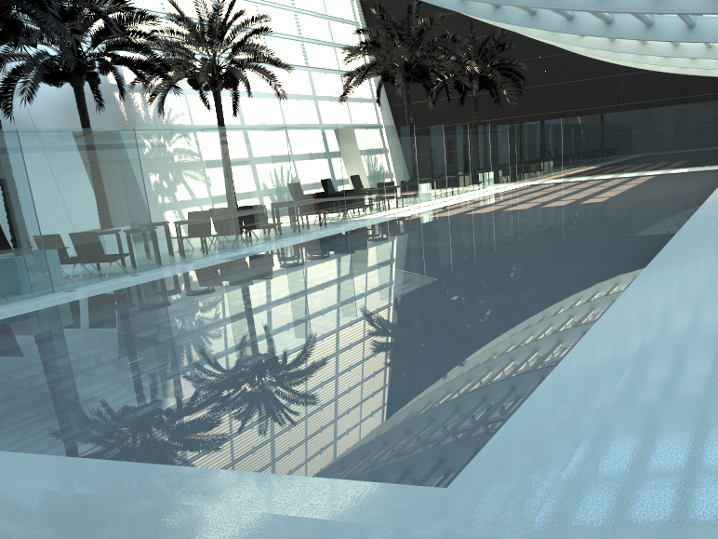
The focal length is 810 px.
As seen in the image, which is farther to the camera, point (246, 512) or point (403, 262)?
point (403, 262)

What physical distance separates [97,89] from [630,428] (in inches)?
842

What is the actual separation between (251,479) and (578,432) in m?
1.93

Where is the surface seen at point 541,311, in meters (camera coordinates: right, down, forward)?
(1.92, 0.43, 8.59)

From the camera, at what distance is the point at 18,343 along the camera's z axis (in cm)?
993

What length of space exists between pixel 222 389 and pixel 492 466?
9.82 feet

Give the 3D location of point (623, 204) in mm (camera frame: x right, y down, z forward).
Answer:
(6847, -1638, 21732)

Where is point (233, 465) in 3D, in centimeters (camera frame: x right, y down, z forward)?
(-76, 116, 476)

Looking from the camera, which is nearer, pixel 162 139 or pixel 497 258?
pixel 497 258

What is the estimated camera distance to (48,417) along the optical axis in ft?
20.7

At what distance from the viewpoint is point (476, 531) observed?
3.49 metres

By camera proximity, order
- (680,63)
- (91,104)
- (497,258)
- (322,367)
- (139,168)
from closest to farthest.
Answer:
(322,367) → (497,258) → (139,168) → (91,104) → (680,63)

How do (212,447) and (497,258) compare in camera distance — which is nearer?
(212,447)

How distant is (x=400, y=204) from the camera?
2795 cm

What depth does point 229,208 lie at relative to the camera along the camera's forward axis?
19215 millimetres

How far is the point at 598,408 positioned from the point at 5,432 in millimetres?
4300

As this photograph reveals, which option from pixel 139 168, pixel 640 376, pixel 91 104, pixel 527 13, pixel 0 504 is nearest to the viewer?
pixel 0 504

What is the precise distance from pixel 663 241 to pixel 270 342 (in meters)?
7.69

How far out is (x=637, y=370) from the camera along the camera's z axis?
19.1ft

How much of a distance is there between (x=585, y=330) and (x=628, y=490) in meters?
3.84

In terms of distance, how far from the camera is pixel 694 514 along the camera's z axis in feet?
11.1

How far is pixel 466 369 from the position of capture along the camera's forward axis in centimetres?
651

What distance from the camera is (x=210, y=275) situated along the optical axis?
15.1 m
